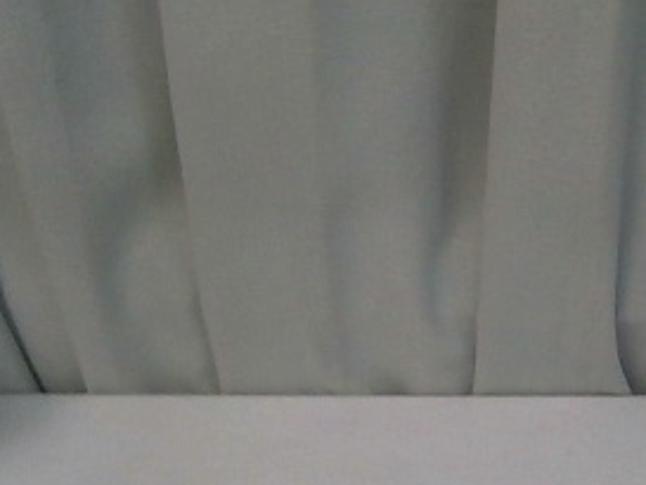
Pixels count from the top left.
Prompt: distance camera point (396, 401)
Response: About 53.7 centimeters.

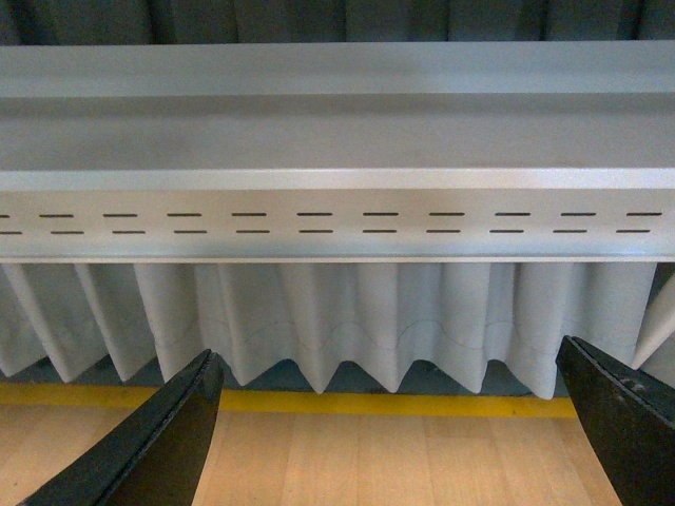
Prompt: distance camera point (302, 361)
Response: About 74.8 centimeters.

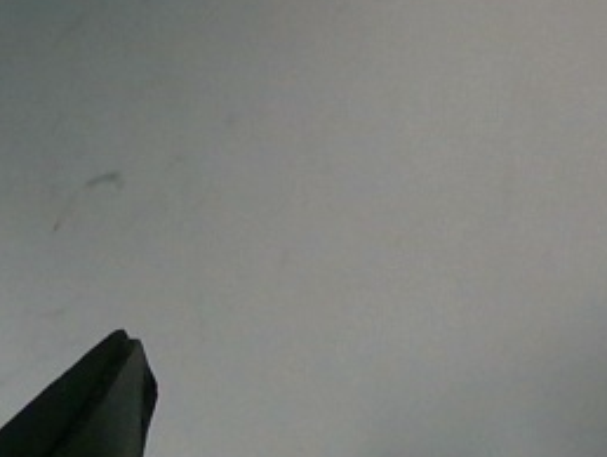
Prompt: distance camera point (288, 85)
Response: About 28.0 centimeters.

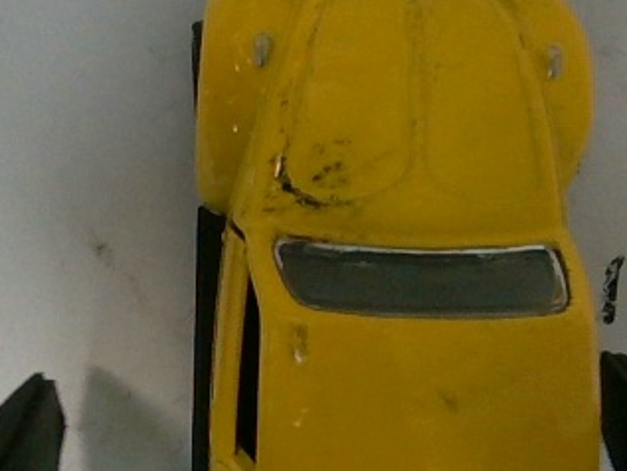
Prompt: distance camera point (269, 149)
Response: About 8.6 centimeters.

